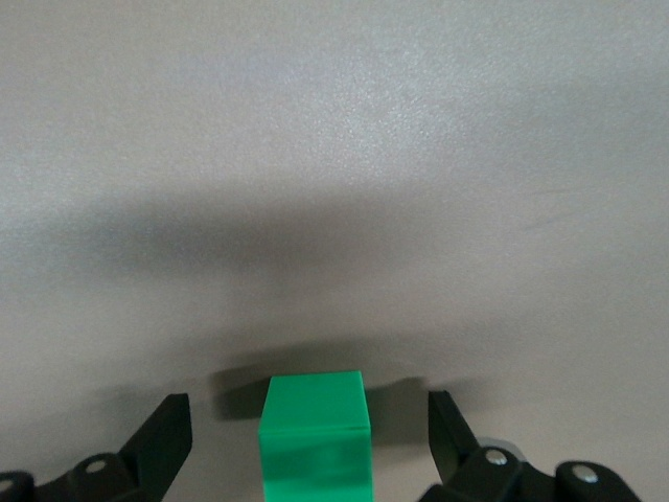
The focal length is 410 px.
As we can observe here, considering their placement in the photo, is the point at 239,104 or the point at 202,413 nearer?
the point at 239,104

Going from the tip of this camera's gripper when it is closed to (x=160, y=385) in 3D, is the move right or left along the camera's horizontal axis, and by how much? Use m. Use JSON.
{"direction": "left", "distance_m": 0.056}

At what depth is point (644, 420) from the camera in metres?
0.159

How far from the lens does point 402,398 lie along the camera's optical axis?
0.155 meters

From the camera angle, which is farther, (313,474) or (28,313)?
(28,313)

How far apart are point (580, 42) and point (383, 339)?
120mm

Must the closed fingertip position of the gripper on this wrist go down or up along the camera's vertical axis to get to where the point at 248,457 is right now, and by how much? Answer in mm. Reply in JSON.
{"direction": "down", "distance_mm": 21}

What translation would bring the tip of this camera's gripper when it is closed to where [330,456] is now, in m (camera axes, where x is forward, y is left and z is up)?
(-0.041, -0.009, -0.002)

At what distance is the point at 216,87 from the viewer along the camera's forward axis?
0.131 meters

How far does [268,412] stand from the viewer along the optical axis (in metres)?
0.131

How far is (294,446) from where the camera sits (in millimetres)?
122

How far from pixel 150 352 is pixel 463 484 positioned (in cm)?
11.5

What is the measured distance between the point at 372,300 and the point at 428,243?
29 millimetres

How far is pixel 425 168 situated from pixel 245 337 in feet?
0.289

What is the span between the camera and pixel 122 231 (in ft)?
0.459

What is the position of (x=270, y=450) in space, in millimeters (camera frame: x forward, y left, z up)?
(122, 20, -60)

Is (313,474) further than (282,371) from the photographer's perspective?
No

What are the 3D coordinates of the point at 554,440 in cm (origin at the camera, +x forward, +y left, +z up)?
(16.0, -8.7, -7.5)

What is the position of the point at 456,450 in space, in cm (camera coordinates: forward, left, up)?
(11.4, -3.4, -5.6)

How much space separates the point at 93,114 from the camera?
0.433ft

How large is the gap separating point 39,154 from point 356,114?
10.7 cm

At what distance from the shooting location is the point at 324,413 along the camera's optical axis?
12.9 centimetres

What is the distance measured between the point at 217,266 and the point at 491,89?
11.1cm

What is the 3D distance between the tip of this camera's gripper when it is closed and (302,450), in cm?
4.2

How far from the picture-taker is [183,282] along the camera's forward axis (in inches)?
5.66
